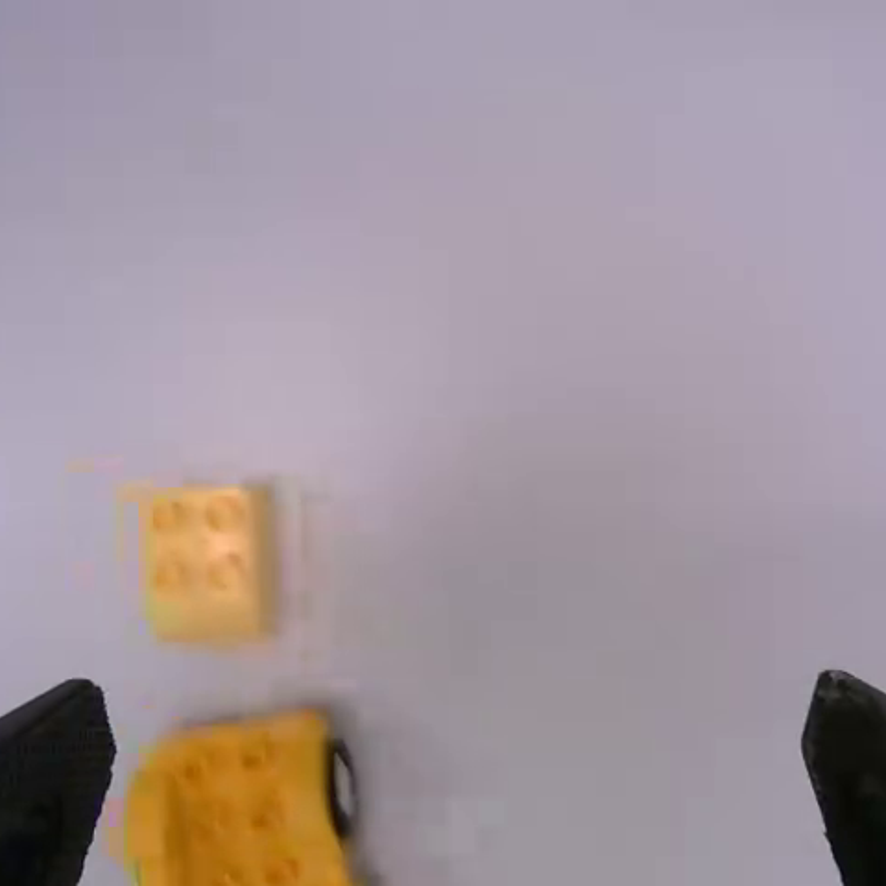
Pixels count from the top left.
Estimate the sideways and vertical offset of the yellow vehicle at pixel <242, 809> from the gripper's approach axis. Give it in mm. It's 53 mm left and 86 mm down.
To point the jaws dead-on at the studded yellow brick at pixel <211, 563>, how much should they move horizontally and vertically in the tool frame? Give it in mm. Move 62 mm left and 33 mm down.
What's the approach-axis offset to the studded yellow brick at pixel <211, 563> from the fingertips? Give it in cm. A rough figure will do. Something like 8 cm.
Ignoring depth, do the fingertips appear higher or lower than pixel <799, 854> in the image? The fingertips are higher in the image.
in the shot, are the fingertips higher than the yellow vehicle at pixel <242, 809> Yes.
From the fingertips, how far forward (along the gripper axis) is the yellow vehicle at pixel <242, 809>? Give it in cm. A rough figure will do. The yellow vehicle at pixel <242, 809>: 5 cm.
